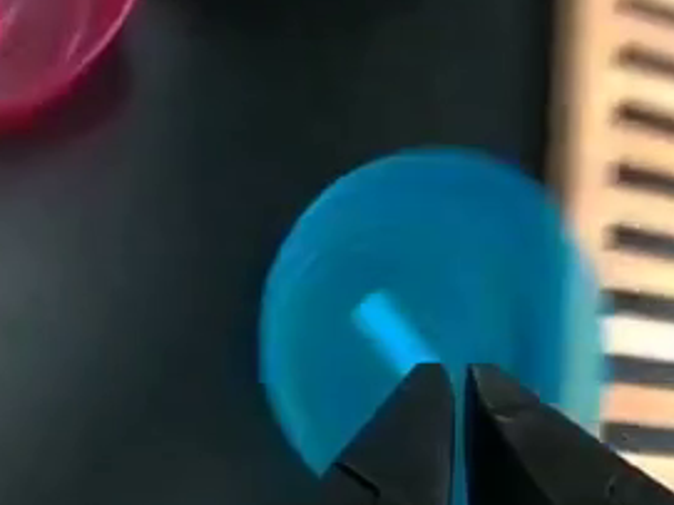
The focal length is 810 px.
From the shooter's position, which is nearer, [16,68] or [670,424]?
[16,68]

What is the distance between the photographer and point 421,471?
0.074m

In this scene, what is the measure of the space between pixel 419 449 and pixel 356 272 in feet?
0.677

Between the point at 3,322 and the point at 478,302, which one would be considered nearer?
the point at 3,322

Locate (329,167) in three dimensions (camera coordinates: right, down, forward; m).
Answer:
(-0.002, -0.030, 0.293)

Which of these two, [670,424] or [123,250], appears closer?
[123,250]

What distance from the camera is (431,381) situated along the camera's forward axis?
0.322 ft

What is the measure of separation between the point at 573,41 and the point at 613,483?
11.36 inches

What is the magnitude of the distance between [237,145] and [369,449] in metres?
0.218

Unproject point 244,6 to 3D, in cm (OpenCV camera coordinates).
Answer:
(-3.2, -8.8, 29.7)

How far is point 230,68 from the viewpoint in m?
0.290

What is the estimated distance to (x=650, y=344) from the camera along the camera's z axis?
30.9 cm

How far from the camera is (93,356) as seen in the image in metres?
0.259

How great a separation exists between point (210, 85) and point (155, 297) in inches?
3.00

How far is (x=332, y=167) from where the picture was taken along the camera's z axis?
294 mm

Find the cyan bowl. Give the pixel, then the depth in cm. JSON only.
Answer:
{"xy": [426, 324], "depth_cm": 28.8}

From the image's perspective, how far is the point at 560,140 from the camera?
0.321 m

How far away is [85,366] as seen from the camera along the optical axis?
25.7 centimetres
